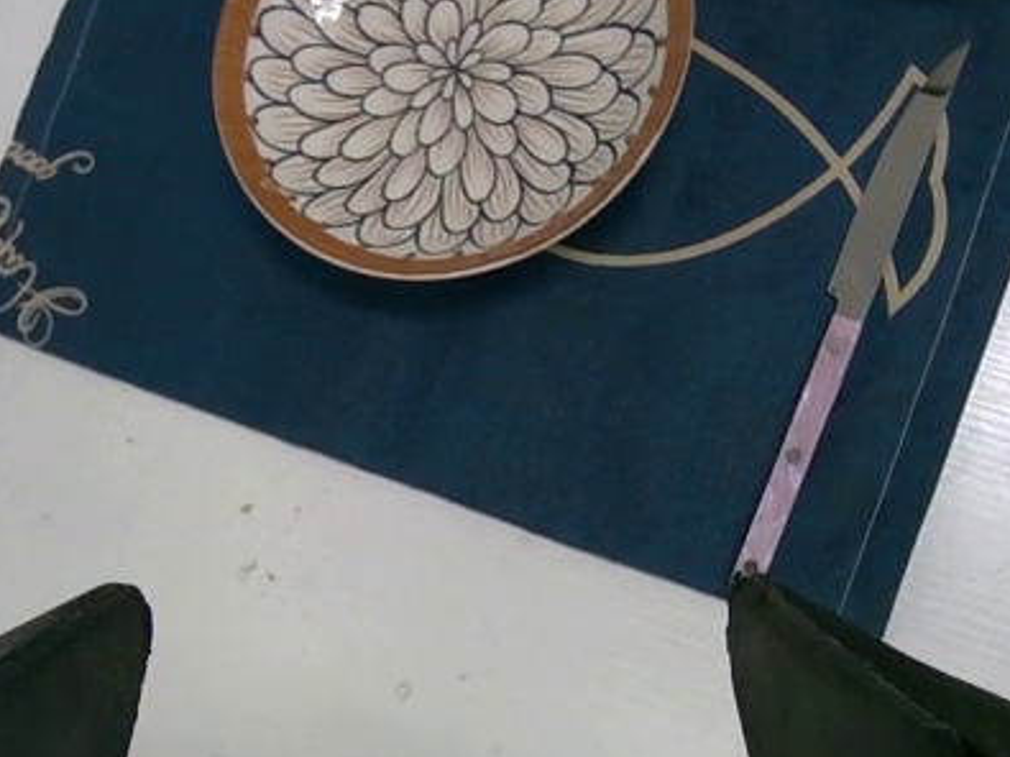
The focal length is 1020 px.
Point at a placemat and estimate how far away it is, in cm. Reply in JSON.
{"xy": [594, 392], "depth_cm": 41.6}
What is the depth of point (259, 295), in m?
0.46
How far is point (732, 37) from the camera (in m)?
0.42
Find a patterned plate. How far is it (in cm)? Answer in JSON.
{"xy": [456, 39], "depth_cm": 44.1}
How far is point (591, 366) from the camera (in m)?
0.42
